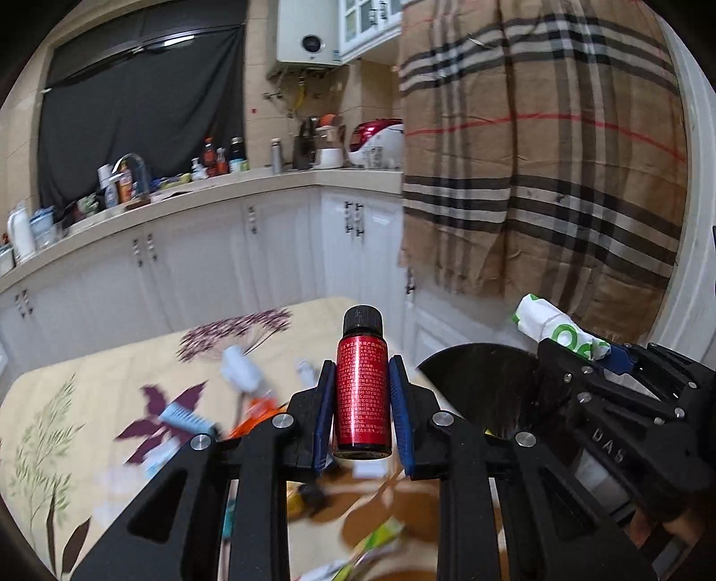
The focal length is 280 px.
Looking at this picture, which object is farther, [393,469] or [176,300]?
[176,300]

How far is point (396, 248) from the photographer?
0.81m

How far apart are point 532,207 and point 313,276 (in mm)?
1080

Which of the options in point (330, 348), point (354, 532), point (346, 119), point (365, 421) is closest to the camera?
point (365, 421)

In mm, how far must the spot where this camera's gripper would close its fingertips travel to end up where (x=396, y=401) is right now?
37

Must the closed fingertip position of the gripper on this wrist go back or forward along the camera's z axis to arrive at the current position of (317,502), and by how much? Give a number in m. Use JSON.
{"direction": "forward", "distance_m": 0.020}

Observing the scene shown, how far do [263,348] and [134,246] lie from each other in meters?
0.95

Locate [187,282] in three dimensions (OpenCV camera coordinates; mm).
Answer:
(-731, -75, 981)

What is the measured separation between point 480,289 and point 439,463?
0.49 meters

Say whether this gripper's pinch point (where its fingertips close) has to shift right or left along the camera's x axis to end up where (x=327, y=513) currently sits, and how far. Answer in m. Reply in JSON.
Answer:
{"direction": "left", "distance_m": 0.025}

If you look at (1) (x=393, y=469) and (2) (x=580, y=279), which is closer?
(1) (x=393, y=469)

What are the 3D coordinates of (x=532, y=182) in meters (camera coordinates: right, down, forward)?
(0.275, -0.190, 0.351)

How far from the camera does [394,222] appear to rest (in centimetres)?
78.2

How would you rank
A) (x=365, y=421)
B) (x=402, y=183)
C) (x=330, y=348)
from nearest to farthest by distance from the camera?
(x=365, y=421) < (x=330, y=348) < (x=402, y=183)

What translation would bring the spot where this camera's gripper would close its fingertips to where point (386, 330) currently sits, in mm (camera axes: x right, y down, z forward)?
(90, 78, 867)

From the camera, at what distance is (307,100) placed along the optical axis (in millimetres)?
1332

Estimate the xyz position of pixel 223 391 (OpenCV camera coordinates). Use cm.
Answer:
(-14.9, 9.8, 25.7)

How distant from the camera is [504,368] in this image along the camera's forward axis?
1.363ft

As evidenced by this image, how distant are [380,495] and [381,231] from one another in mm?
772

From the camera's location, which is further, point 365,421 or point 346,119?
point 346,119

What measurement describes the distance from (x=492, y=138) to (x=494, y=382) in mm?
425

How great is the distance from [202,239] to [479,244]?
3.273 feet

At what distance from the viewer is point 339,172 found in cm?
91.4

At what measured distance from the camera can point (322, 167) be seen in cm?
125.0

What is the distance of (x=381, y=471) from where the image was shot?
0.18 metres

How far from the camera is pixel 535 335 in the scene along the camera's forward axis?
0.17 metres

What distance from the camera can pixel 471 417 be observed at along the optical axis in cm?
41.5
